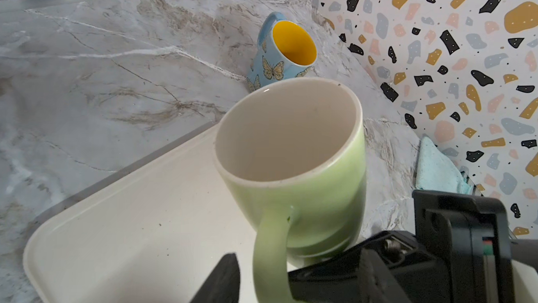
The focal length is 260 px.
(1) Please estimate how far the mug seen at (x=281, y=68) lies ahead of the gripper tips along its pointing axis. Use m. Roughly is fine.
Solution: About 0.33 m
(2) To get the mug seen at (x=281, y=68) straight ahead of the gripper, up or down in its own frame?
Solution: Down
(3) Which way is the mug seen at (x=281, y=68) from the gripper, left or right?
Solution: Left
